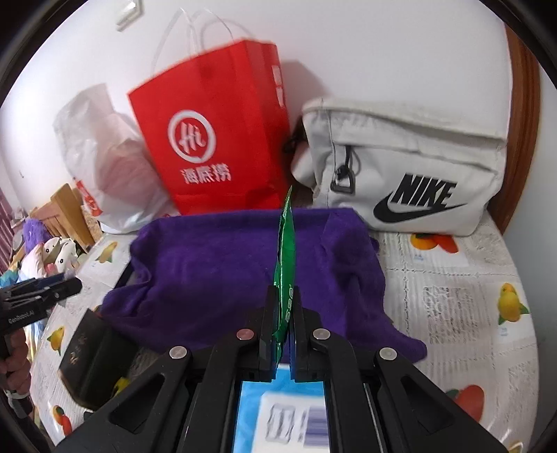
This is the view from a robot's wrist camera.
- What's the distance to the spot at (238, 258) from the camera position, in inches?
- Approximately 11.5 inches.
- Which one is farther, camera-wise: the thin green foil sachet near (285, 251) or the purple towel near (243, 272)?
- The purple towel.
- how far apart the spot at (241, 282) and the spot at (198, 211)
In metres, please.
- Approximately 0.190 metres.
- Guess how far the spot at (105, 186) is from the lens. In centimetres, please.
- Approximately 28.3 centimetres.
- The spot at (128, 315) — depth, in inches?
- Approximately 9.0 inches.
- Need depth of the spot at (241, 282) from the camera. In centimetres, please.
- Approximately 26.2 centimetres.
